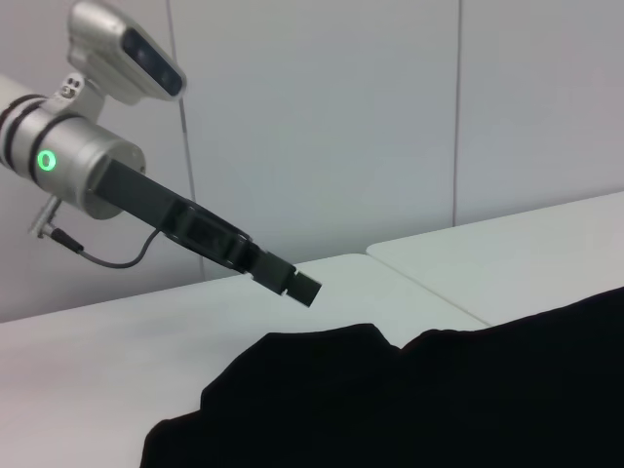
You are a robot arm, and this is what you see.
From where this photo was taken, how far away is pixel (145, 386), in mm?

523 mm.

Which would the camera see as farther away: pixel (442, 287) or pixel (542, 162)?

Pixel (542, 162).

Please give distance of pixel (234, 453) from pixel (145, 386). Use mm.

136 mm.

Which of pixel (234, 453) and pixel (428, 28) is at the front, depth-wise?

Pixel (234, 453).

